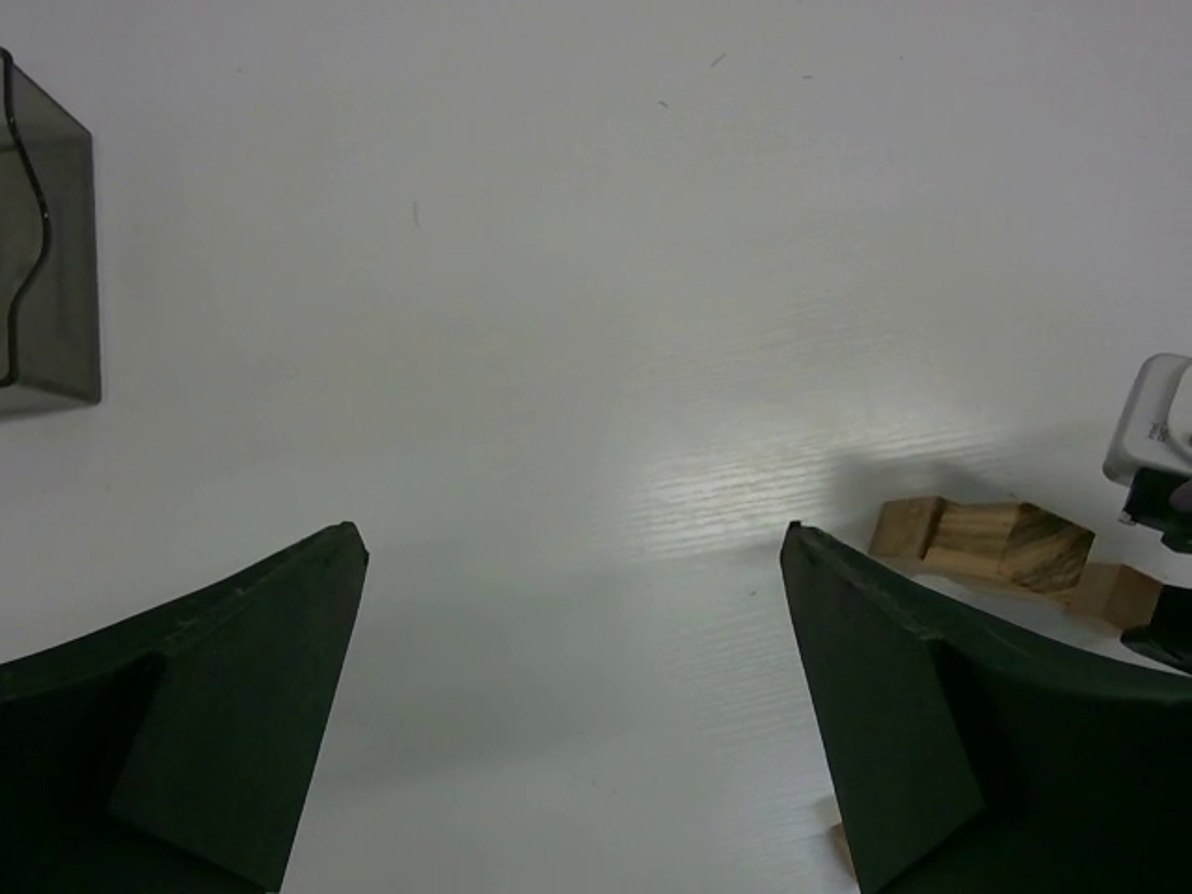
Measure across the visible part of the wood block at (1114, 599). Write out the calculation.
Physical size ≈ 2.8 cm
Endpoints: (1107, 620), (1125, 567)
Apparent size = √((1125 - 1107)² + (620 - 567)²) = 56 px
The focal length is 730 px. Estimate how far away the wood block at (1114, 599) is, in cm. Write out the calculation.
Depth = focal length × physical size / apparent size = 730 × 2.8 / 56 = 36.5 cm
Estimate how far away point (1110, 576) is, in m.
0.36
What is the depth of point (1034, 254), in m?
0.40
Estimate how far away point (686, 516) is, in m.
0.38
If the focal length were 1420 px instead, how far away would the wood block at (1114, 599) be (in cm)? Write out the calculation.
Depth = focal length × physical size / apparent size = 1420 × 2.8 / 56 = 71.0 cm
